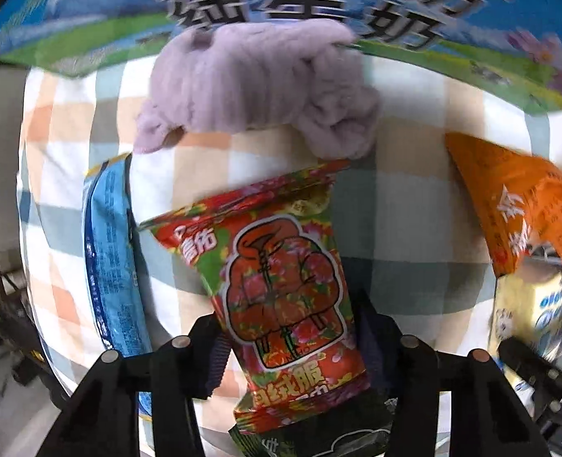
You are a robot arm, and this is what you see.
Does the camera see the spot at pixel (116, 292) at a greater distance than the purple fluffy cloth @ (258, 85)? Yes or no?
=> Yes
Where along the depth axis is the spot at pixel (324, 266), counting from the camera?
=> 9.4 cm
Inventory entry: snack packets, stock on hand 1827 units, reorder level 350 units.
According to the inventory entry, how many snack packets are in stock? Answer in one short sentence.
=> There are 1827 units of snack packets in stock.
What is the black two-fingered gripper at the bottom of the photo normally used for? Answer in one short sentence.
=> It is used for grasping and picking up objects.
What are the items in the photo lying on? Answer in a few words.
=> A checked cloth
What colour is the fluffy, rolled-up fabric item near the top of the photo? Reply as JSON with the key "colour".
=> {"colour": "light purple"}
